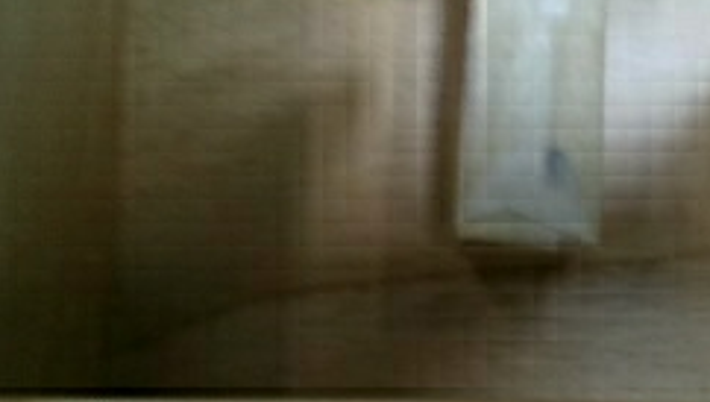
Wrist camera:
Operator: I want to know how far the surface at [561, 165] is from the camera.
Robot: Close to 18.7cm.
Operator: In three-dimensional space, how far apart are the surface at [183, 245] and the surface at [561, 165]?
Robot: That's roughly 9.3cm.
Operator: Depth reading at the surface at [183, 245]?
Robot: It's 22.3cm away.
